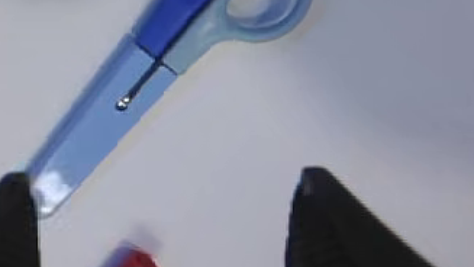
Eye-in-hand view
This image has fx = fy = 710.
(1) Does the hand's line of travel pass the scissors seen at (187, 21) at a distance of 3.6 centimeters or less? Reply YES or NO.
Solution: YES
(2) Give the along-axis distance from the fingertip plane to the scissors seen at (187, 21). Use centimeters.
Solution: Approximately 10.2 centimeters
